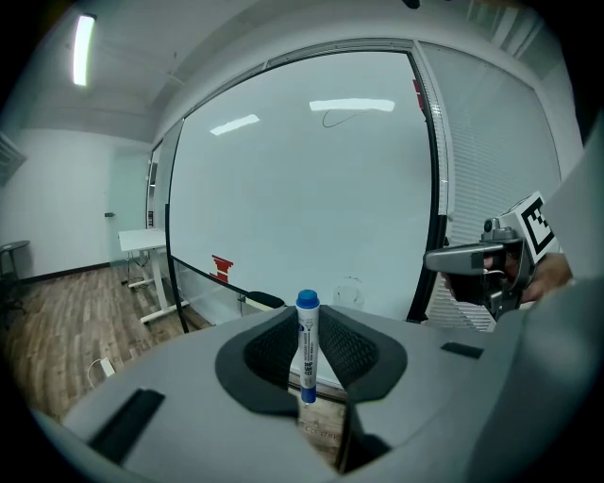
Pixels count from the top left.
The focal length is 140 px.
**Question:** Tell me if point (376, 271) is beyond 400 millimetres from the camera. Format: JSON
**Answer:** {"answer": false}

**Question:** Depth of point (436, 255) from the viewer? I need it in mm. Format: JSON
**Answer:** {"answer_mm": 147}

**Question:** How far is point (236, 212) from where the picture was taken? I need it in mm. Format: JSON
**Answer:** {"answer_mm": 450}

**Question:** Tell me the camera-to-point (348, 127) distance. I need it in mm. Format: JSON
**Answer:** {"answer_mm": 300}

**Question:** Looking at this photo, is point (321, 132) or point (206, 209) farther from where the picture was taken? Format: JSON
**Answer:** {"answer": "point (206, 209)"}

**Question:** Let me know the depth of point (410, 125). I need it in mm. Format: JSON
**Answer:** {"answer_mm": 245}

